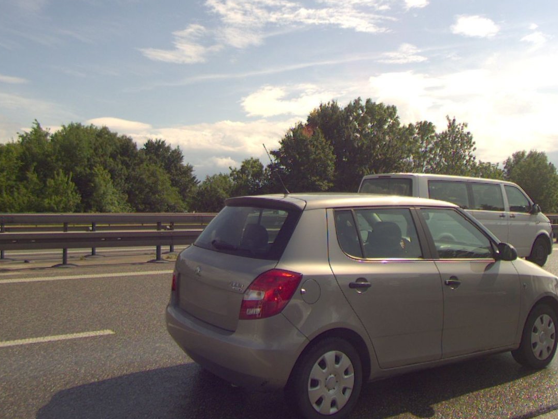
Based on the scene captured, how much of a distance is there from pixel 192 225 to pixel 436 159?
53.5 metres

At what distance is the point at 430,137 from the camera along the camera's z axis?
57851 millimetres

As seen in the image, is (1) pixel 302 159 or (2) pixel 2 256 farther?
(1) pixel 302 159

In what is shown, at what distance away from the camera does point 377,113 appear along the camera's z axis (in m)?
50.9

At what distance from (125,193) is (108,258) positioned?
47.2 meters

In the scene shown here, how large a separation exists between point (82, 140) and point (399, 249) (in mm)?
54383

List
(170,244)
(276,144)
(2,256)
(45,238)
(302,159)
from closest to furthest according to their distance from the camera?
(170,244) < (45,238) < (2,256) < (302,159) < (276,144)

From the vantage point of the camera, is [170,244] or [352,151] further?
[352,151]

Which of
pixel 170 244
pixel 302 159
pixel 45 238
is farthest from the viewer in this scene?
pixel 302 159

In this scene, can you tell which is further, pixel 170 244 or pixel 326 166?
pixel 326 166

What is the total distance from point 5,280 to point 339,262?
20.7ft

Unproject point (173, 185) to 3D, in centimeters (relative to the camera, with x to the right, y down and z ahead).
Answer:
(-1328, -288, 6327)

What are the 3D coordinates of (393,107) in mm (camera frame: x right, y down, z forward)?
(12054, -10397, 54455)

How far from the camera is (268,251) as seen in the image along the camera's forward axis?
10.4 ft

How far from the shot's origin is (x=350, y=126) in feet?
172

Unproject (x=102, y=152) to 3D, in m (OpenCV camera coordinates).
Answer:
(-19.00, -5.91, 53.73)

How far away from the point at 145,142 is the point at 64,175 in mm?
28083

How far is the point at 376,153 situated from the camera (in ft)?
156

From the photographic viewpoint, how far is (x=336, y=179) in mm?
48414

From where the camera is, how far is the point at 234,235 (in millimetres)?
3142

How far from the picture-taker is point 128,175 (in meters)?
60.1

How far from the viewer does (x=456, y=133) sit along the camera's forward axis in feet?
189

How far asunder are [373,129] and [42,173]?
34.6m
